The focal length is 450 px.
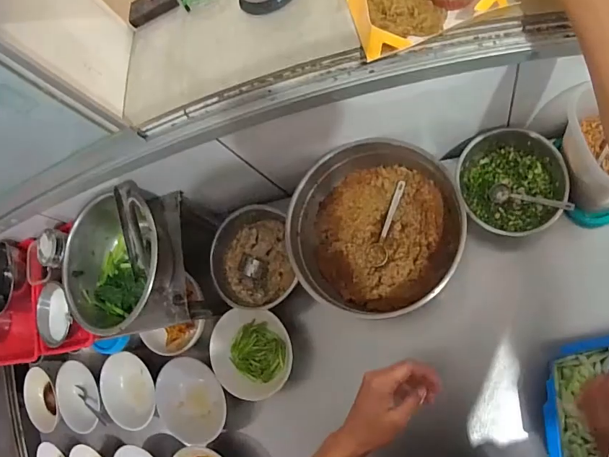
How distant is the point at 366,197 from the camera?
0.727 m

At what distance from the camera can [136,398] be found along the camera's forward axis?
86.2cm

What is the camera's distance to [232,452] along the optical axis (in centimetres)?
75.3

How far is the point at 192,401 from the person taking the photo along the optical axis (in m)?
0.776

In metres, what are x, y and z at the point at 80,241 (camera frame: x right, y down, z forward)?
(-0.389, 0.016, 0.692)

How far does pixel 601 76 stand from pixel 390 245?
0.465 metres

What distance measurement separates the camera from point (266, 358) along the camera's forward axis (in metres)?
0.749

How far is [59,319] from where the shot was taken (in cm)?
73.1

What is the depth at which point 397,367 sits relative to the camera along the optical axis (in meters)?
0.485

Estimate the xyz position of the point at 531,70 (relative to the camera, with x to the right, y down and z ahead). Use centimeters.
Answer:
(34.5, -25.8, 60.4)

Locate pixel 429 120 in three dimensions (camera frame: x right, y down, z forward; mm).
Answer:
(205, -184, 716)

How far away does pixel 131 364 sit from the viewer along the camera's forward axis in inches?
32.49

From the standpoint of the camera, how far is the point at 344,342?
0.773 m
